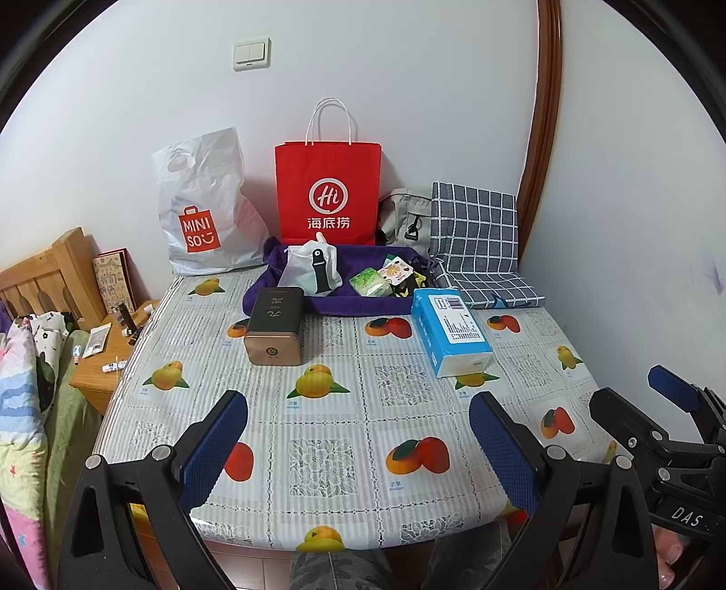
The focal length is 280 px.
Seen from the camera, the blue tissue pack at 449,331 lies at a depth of 41 cm.
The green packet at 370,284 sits 53 cm from the camera.
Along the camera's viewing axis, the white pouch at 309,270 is 54 cm out.
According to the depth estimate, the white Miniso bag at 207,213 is 47 cm from the camera.
